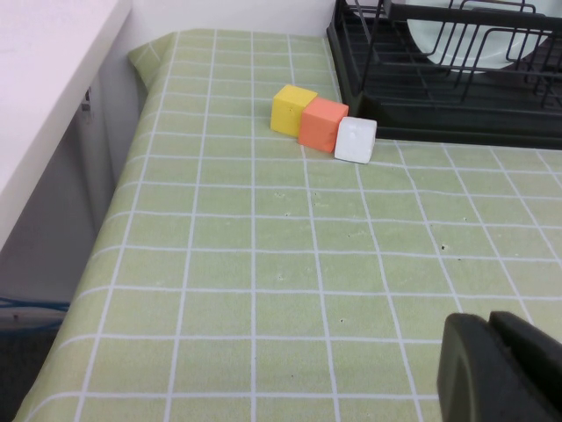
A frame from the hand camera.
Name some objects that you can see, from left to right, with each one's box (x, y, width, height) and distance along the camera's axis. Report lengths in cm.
yellow cube: [270, 84, 48, 53], 51.6 cm
orange cube: [298, 97, 51, 56], 49.8 cm
black dish rack: [327, 0, 235, 149], 57.0 cm
white cube: [335, 117, 42, 47], 49.0 cm
white plate: [405, 0, 157, 69], 62.7 cm

